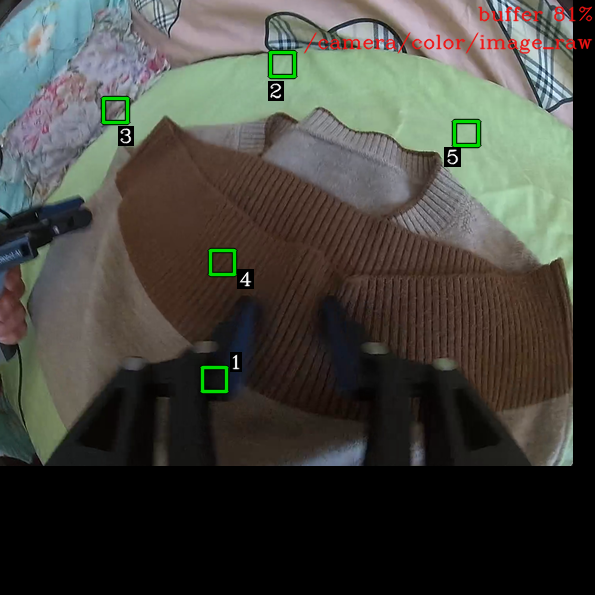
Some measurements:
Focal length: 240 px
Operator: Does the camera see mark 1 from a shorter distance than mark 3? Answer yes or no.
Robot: yes
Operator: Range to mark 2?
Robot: 25.2 centimetres
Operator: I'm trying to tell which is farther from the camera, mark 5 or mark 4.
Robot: mark 5
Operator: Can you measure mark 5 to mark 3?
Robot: 59.4 centimetres
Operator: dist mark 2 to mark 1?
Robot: 32.2 centimetres
